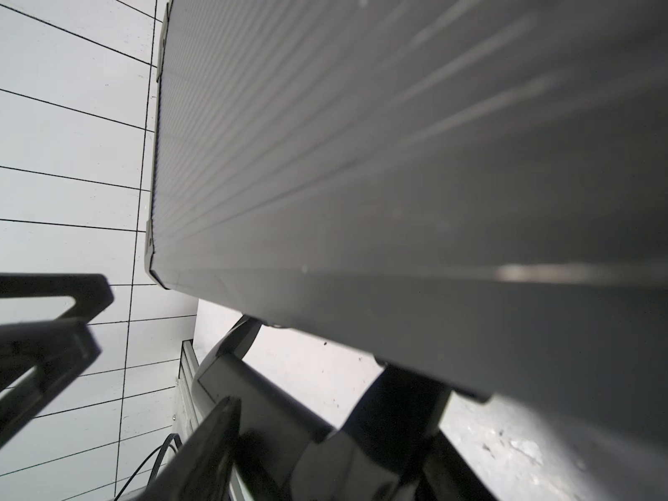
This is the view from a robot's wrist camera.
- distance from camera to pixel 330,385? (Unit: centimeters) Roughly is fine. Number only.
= 19
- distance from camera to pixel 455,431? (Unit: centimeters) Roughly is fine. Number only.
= 12
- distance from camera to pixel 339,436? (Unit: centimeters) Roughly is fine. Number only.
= 8
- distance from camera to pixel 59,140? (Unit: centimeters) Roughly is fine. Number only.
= 36
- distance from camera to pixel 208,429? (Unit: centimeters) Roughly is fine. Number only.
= 7
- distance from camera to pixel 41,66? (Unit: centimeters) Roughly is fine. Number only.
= 33
